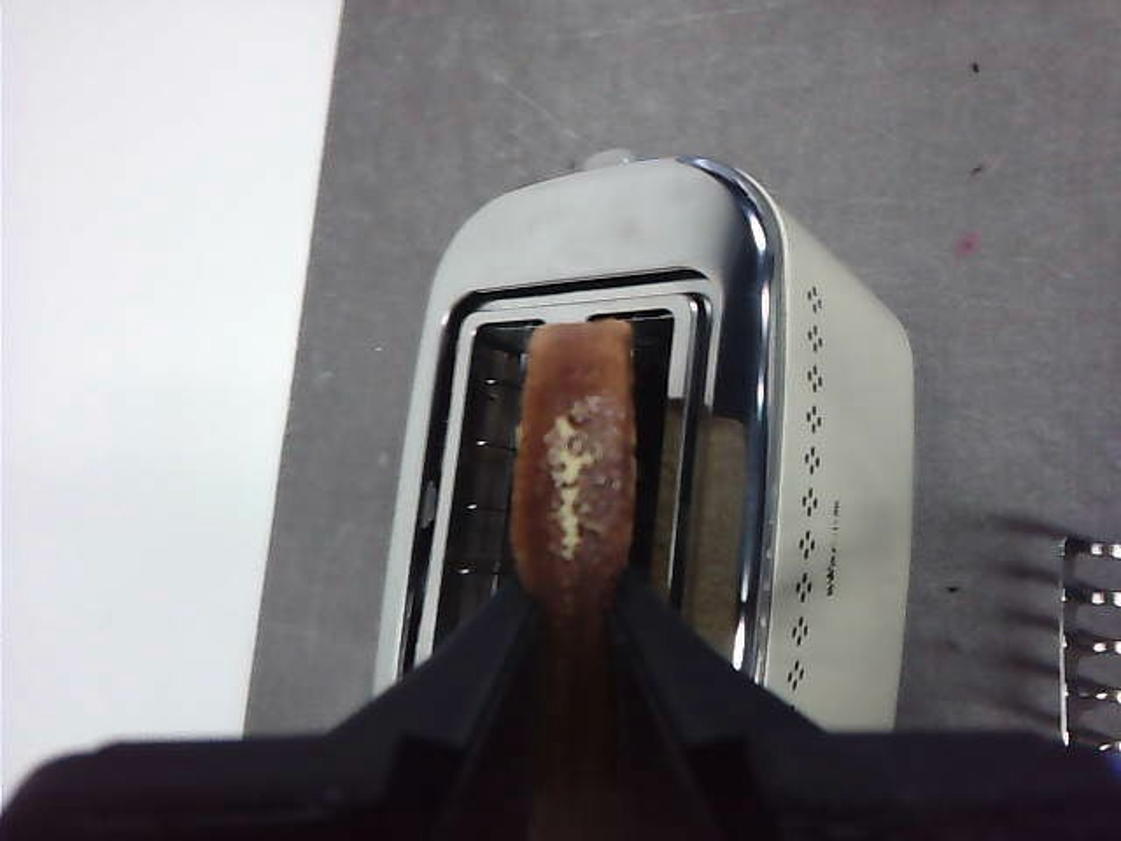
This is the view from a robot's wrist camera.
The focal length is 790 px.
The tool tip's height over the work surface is 28.7 centimetres.
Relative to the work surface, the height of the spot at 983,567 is 0.0 centimetres.
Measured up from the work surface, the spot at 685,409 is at 18.1 centimetres.
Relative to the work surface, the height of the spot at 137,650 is 9.8 centimetres.
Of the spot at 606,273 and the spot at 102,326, the spot at 102,326 is lower.
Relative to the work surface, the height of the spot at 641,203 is 18.0 centimetres.
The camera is 39.7 centimetres above the work surface.
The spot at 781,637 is 16.0 centimetres above the work surface.
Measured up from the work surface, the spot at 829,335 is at 13.2 centimetres.
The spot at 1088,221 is 0.0 centimetres above the work surface.
